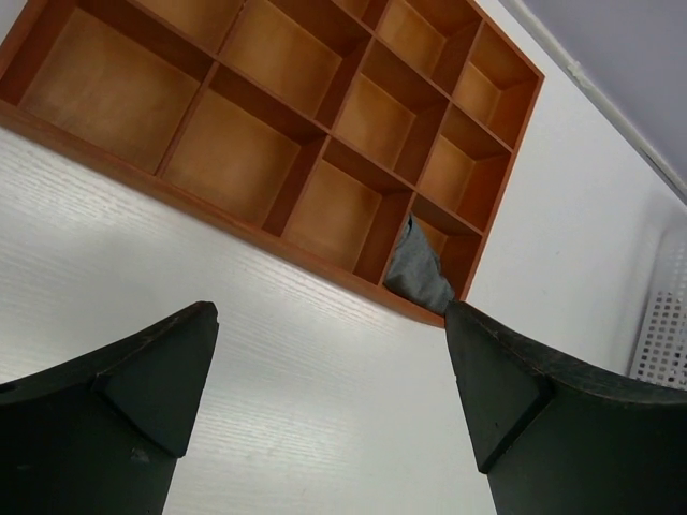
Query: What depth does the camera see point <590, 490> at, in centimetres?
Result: Close to 6.7 centimetres.
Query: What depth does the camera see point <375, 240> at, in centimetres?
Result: Close to 34.8 centimetres.
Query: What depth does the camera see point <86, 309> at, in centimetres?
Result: Close to 26.7 centimetres.
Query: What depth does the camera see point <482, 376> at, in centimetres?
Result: Close to 11.1 centimetres.
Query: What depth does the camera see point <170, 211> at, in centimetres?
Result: Close to 28.9 centimetres.
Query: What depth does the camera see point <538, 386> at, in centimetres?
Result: Close to 7.9 centimetres.
